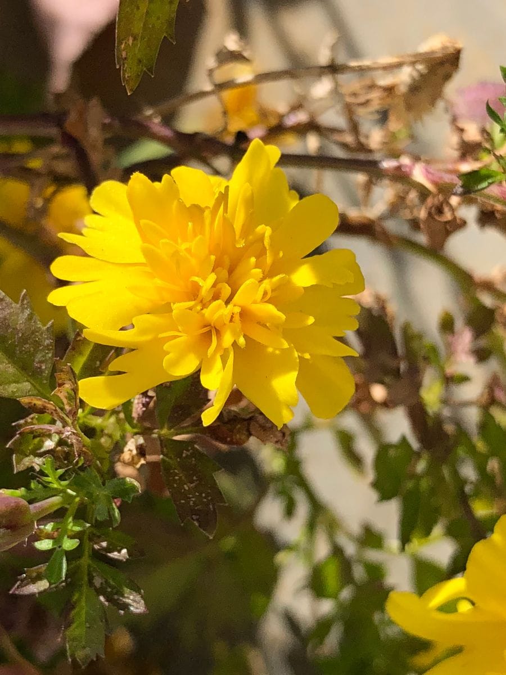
Report the longest visible dimension of the flower center at column 220, row 277. Use mm. Just the number. Answer: 22
Looking at the picture, what's the actual width of the yellow petal at column 105, row 300? Use mm. Just the number. Answer: 7
Edge to edge, how wide is the dense yellow florets at column 216, row 289? Use mm. Just the number. Answer: 41
